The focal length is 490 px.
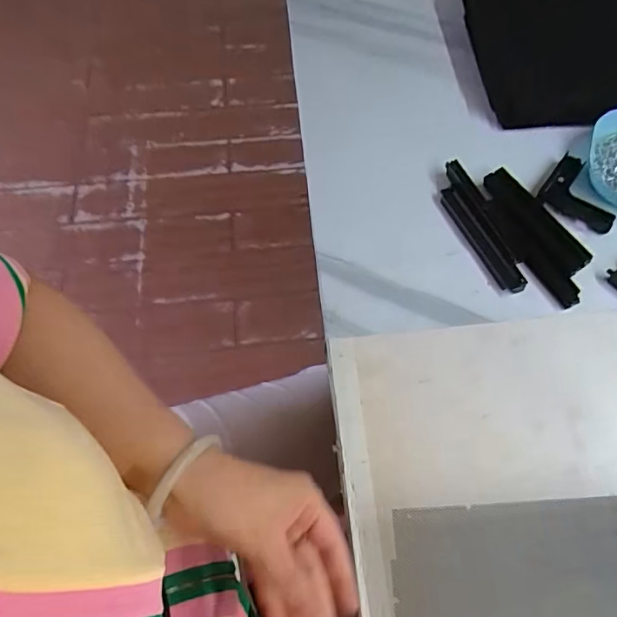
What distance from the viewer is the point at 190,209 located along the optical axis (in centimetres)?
155.0

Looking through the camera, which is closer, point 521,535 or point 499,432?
point 521,535

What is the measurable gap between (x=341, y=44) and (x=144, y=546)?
61.7 cm

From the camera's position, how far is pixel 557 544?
0.316 m

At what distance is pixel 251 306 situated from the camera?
1326 millimetres

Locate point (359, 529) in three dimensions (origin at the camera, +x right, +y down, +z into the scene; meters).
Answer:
(0.037, 0.161, 0.336)

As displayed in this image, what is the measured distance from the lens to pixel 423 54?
638 millimetres

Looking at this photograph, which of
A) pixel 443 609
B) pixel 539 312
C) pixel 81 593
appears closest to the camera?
pixel 81 593

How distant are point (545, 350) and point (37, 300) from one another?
0.391m

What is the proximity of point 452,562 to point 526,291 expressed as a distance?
242 mm

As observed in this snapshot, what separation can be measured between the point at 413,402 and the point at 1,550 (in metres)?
0.284

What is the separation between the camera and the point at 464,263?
1.507 feet

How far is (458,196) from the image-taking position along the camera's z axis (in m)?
0.492

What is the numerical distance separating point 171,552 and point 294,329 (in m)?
0.968

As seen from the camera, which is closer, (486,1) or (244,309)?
(486,1)

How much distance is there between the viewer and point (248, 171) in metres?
1.602

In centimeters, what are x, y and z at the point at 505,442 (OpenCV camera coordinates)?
(15.2, 10.4, 36.1)

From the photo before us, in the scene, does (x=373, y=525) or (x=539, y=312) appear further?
(x=539, y=312)

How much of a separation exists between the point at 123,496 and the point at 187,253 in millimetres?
1217

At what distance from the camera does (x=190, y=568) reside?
0.349 m

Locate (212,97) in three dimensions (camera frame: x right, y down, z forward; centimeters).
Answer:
(-30.0, -66.2, 173.4)

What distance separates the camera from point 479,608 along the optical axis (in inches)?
11.97

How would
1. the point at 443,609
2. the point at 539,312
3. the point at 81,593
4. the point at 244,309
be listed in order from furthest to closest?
the point at 244,309 > the point at 539,312 > the point at 443,609 > the point at 81,593
